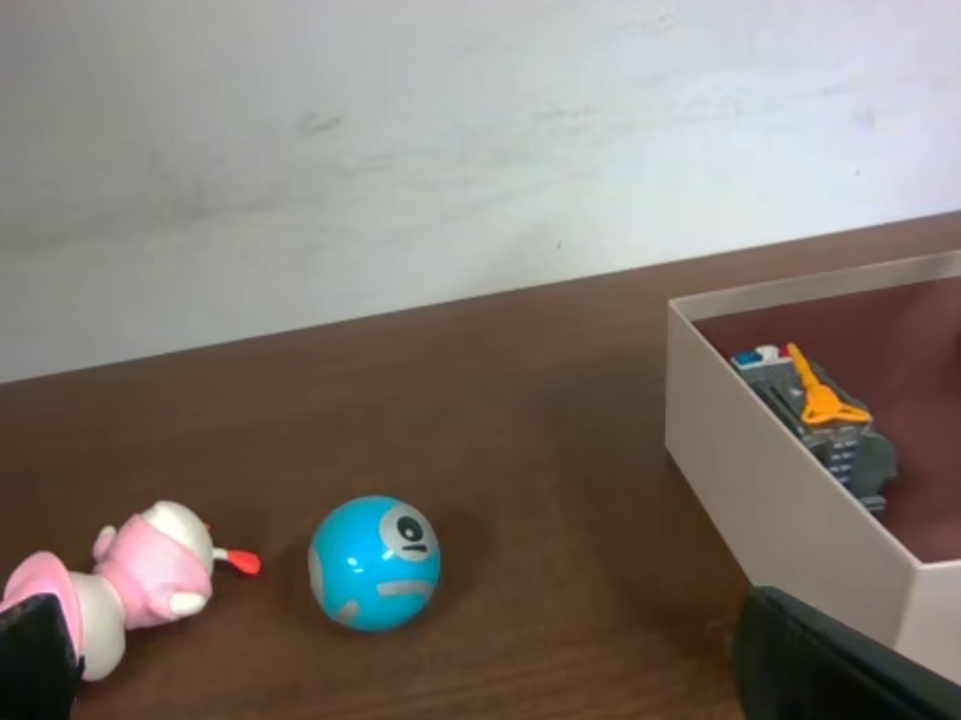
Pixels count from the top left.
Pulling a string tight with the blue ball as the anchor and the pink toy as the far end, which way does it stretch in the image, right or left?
left

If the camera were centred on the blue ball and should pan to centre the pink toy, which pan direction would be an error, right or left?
right

